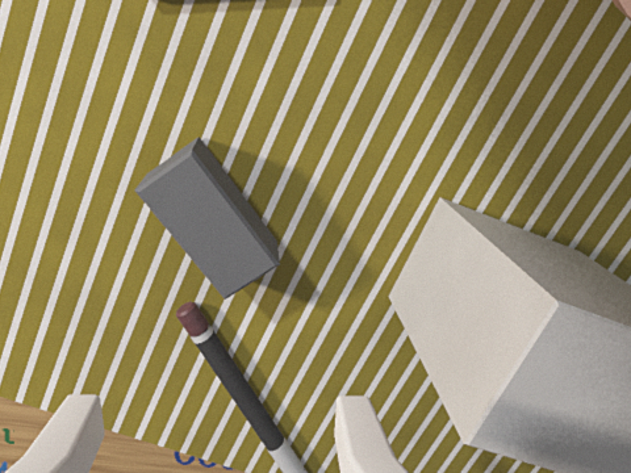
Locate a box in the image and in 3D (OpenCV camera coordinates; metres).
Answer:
(548, 350), at (0.057, 0.028, 0.134)

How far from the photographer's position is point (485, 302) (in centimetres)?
15.6

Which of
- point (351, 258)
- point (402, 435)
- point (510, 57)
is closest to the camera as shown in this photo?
point (510, 57)

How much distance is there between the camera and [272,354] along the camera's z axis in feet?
0.745

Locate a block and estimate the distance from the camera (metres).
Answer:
(209, 218), 0.176 metres

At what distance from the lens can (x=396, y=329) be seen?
229 millimetres

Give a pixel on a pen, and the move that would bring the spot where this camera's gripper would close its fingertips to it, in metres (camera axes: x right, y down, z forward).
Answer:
[238,386], offset (-0.012, 0.025, 0.110)

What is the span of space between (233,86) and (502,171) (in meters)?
0.108

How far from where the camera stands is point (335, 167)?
200mm

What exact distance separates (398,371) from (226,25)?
6.30 inches

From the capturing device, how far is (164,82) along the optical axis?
0.597 feet

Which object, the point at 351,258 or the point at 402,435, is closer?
the point at 351,258

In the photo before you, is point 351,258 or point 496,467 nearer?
point 351,258

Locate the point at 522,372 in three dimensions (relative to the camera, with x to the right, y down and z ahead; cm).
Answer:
(5.2, 3.4, 13.6)

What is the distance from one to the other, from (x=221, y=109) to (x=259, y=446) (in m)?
0.155

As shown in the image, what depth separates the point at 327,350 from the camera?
22.9 cm

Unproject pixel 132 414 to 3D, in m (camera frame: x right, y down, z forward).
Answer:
(-0.083, 0.080, 0.231)

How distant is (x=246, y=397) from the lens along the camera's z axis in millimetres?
223

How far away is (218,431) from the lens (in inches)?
9.42

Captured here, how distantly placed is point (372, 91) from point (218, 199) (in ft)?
0.225
